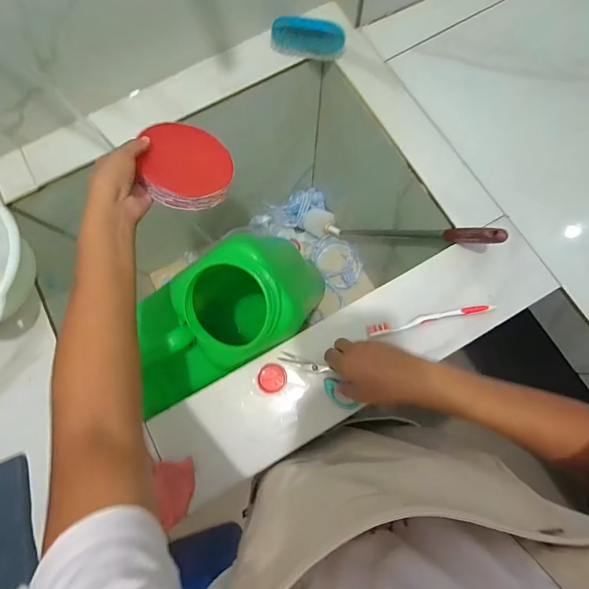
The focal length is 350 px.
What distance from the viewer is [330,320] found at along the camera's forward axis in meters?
0.504

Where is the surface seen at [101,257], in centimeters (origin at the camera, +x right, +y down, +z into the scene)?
(-18.6, -3.5, 33.5)

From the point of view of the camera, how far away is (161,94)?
60.5 centimetres

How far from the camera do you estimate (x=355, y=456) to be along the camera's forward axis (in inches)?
14.44

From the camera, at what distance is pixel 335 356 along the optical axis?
0.433m

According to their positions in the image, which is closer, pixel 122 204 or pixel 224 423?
pixel 122 204

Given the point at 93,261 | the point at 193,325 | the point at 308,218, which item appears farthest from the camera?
the point at 308,218

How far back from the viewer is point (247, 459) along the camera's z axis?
0.453 metres

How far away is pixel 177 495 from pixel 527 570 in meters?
0.384

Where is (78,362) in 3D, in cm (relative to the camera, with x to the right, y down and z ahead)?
(-18.4, 5.8, 29.8)

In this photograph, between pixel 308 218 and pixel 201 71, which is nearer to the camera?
pixel 201 71

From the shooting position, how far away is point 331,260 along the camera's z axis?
0.981m

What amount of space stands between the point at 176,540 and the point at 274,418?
0.180m

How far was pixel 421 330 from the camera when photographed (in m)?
0.487

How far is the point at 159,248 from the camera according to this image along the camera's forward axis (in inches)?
43.13

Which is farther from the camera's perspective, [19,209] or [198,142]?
[19,209]

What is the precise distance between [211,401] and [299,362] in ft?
0.427

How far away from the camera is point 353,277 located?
0.927 meters

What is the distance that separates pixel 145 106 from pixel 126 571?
0.655 meters

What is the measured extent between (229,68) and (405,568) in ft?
2.270

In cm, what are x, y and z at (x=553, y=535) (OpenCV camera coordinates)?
(15.2, 14.2, 20.5)

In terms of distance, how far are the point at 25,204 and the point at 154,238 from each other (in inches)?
20.27

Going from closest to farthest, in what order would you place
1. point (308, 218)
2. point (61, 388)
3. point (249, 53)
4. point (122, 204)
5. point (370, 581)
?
point (370, 581), point (61, 388), point (122, 204), point (249, 53), point (308, 218)
